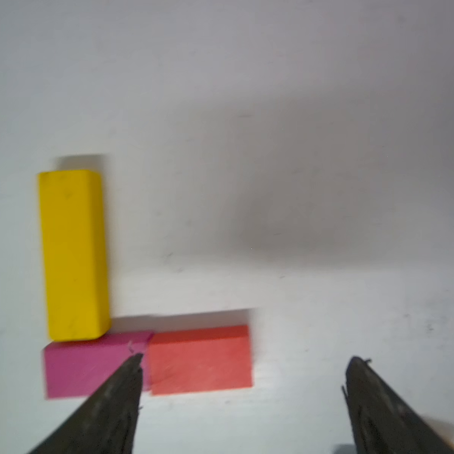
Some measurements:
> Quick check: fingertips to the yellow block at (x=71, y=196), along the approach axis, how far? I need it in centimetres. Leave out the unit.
7.0
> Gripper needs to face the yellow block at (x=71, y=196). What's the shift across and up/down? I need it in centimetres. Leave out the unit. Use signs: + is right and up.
[-9.7, +3.9]
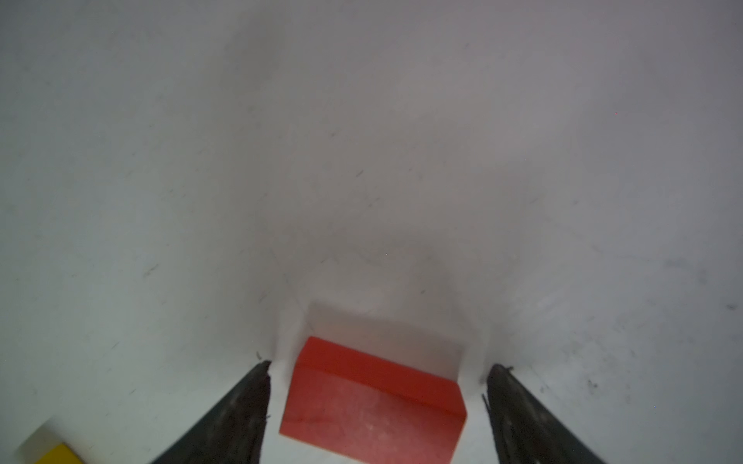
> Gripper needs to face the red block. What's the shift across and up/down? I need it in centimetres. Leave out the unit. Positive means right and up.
[-0.4, -0.2]
